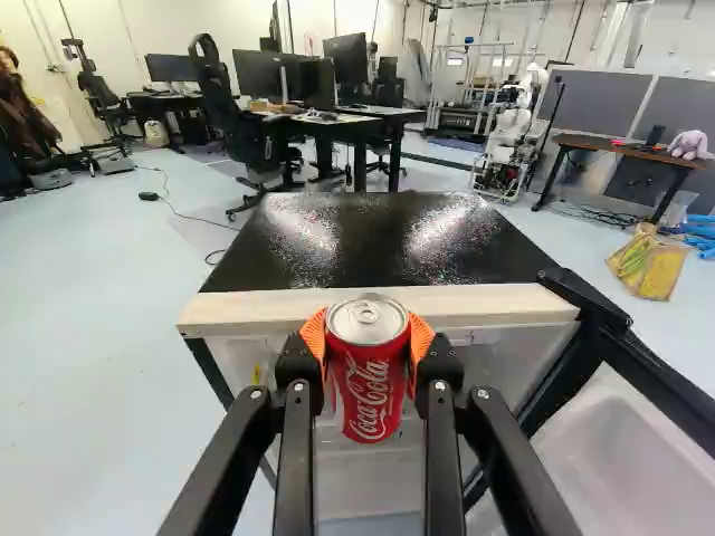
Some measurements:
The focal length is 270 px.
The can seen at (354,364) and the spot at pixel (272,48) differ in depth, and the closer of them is the can seen at (354,364).
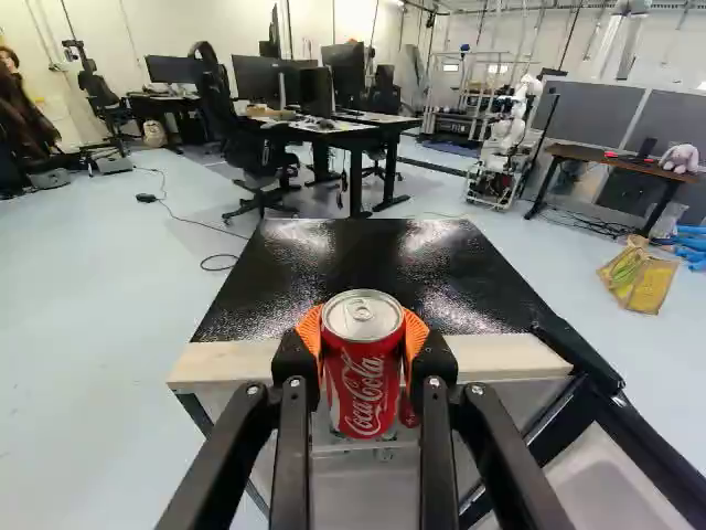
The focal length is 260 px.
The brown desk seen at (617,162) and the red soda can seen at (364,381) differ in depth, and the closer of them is the red soda can.
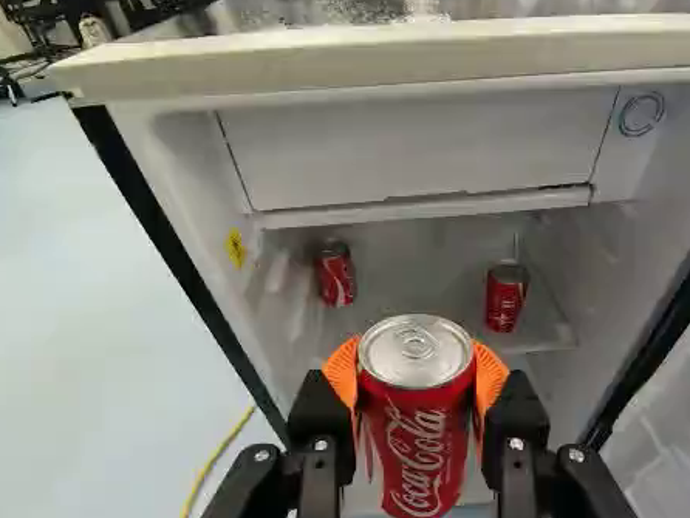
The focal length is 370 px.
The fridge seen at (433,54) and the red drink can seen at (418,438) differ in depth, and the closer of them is the red drink can.
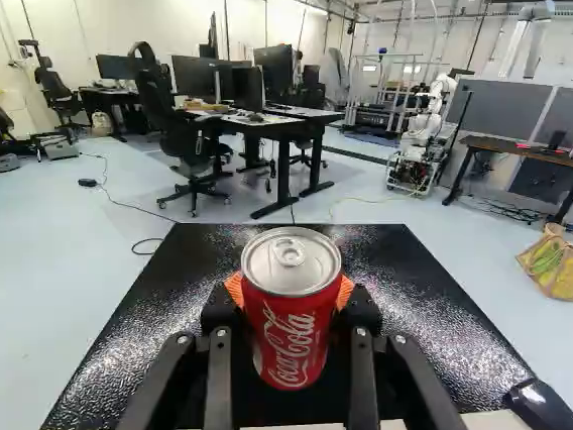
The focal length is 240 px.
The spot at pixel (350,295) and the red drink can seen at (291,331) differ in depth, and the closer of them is the red drink can seen at (291,331).
